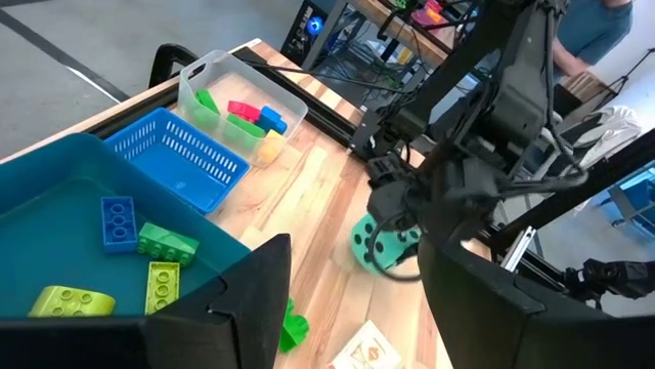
Prompt: the spot at pixel (147, 238) or the spot at pixel (299, 304) nearer to camera
Tell me briefly.
Response: Should be the spot at pixel (147, 238).

Prompt: Checking: how far is the spot at pixel (45, 234) from my camera right now (cm)? Tell me briefly.
Response: Close to 34.9 centimetres.

Prompt: What's the distance to the spot at pixel (512, 75) from the camera position (cm)? Answer in a sentence.
Response: I'd estimate 33.9 centimetres.

Prompt: How far apart, point to point, are the spot at pixel (147, 238) and the spot at pixel (299, 304) (cm)? Answer in a sentence.
Response: The distance is about 20.9 centimetres.

Prompt: How much distance separates the camera from the spot at pixel (367, 326) (cm)? Tell me briefly.
Response: Somewhere near 46.3 centimetres.

Prompt: camera distance: the spot at pixel (236, 123) less than the spot at pixel (208, 43)? Write 1 for yes and 0 for no.
Response: 1

